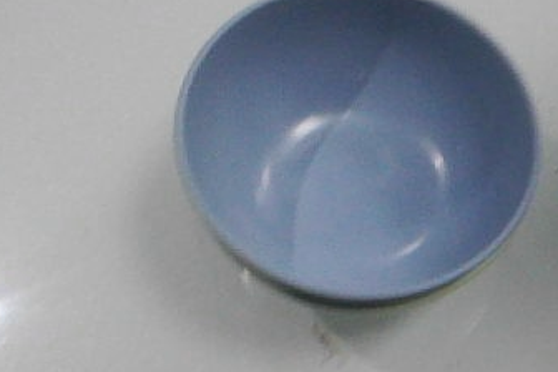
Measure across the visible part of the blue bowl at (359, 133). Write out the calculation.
Actual span ≈ 13.5 cm
Opposite edges: (181, 168), (533, 118)
Span in the image = √((533 - 181)² + (168 - 118)²) = 356 px
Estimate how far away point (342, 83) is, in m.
0.353
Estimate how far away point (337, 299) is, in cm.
28.4
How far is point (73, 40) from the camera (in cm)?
39.8
